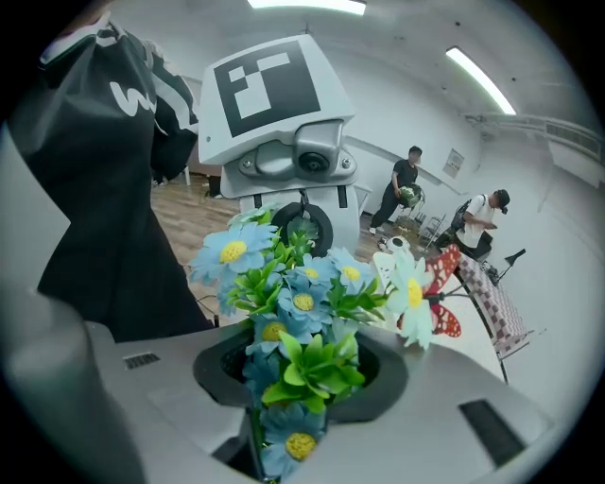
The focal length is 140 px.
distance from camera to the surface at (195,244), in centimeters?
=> 140.5
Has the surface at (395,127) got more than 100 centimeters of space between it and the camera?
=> yep
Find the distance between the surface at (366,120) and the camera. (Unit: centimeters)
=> 189.4
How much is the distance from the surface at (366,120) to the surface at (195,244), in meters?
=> 3.225
